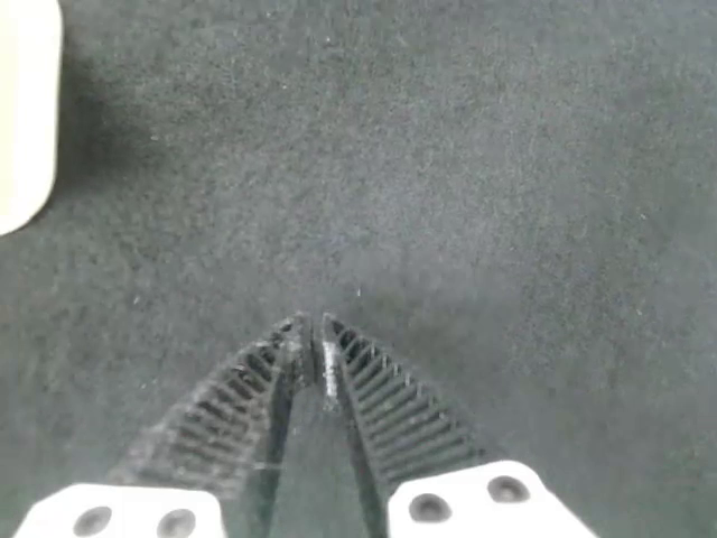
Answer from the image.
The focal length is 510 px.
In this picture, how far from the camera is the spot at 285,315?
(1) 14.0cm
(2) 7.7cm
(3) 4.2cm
(1)

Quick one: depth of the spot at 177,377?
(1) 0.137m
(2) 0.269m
(1)

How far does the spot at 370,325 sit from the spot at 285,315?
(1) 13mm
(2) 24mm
(2)

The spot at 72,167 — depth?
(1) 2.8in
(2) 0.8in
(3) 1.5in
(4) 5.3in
(4)

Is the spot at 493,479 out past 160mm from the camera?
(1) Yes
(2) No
(2)

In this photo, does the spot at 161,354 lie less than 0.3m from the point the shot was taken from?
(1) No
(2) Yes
(2)

